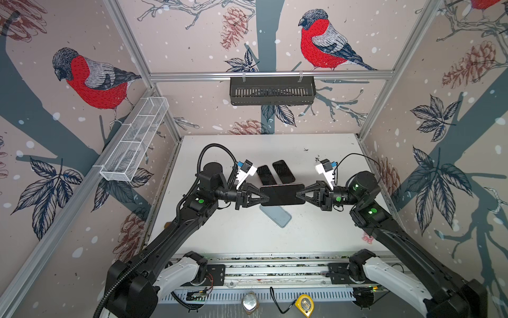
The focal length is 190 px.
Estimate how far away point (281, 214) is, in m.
0.91
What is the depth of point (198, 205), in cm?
55.6
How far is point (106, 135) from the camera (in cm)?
72.3
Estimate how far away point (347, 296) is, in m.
0.71
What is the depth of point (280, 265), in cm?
77.9
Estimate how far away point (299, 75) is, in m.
0.92
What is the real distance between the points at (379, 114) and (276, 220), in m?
0.84
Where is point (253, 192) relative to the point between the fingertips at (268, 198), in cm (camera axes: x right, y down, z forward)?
-4.8, -2.4, -2.1
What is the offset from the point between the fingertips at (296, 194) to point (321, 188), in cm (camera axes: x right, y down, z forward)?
7.1, -2.4, -2.9
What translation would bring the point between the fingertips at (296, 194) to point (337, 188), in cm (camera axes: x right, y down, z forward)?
12.6, -2.2, -1.5
